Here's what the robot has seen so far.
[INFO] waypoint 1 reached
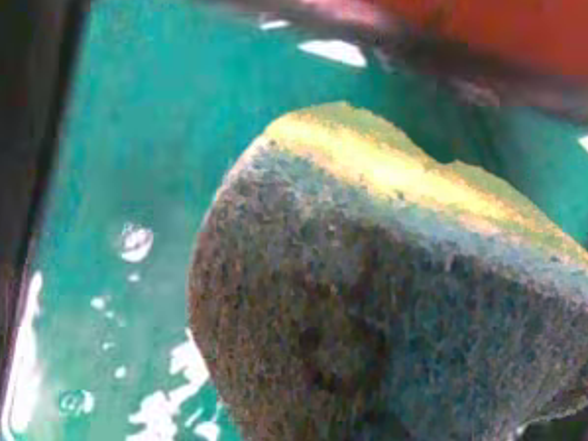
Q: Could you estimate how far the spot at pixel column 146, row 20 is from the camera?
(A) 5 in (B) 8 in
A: (B) 8 in
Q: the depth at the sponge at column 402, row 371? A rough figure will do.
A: 3 in
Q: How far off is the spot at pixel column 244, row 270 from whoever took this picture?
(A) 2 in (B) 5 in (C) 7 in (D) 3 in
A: (D) 3 in
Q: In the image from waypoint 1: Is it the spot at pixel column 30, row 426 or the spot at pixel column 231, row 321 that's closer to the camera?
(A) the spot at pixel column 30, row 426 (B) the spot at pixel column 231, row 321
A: (B) the spot at pixel column 231, row 321
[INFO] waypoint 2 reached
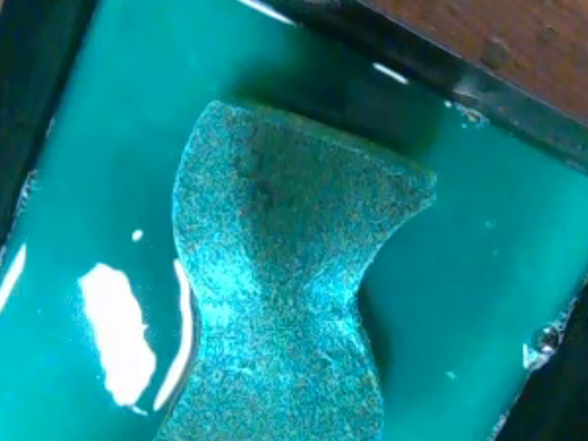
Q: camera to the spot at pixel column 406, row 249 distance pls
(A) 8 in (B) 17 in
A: (A) 8 in
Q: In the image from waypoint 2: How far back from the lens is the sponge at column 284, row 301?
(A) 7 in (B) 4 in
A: (A) 7 in
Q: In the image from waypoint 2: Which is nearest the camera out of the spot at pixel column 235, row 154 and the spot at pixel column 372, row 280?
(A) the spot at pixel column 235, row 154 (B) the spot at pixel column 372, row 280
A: (A) the spot at pixel column 235, row 154
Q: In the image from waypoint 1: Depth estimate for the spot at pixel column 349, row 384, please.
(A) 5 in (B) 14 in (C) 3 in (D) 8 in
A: (C) 3 in
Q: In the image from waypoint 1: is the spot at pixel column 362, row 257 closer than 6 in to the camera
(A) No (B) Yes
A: (B) Yes
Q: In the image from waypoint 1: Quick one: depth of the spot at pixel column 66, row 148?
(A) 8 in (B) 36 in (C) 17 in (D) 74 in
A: (A) 8 in
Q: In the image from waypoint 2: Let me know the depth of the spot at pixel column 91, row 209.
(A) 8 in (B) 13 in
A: (A) 8 in
